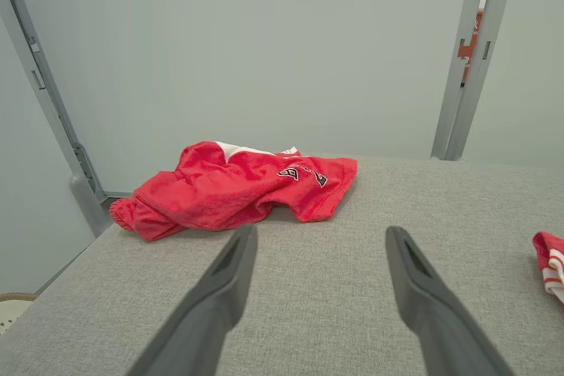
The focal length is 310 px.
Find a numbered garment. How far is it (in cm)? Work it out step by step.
Position in the image: (222, 176)
Opposite edges: (132, 196), (356, 170)
Span in pixels = sqrt((356 - 132)**2 + (196 - 170)**2) = 226 px
Actual span ~ 24.1 cm
Distance from the camera = focal length * actual span / span in pixels = 310 * 24.1 / 226 = 33.1 cm
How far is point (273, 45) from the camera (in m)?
0.67
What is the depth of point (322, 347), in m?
0.22
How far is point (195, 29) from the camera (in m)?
0.67
